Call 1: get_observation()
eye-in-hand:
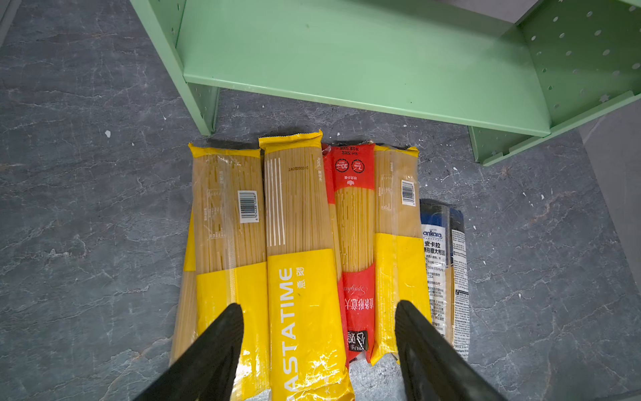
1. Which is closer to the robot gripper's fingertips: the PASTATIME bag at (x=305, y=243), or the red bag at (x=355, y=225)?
The PASTATIME bag
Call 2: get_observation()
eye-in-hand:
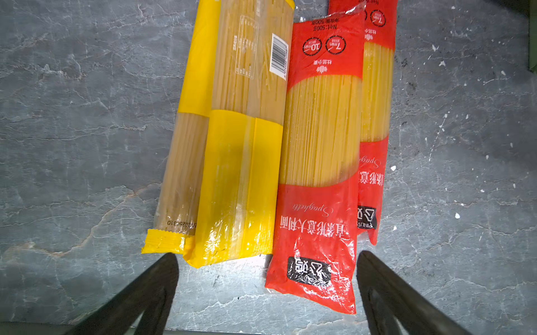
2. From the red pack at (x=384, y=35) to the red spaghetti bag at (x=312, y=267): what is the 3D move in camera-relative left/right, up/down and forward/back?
Left 9.7 centimeters; down 23.4 centimeters; back 4.6 centimeters
